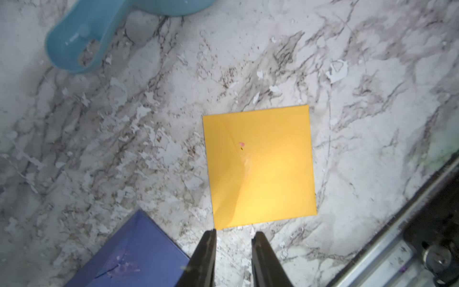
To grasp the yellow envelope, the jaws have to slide right.
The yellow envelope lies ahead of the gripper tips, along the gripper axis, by eight centimetres.
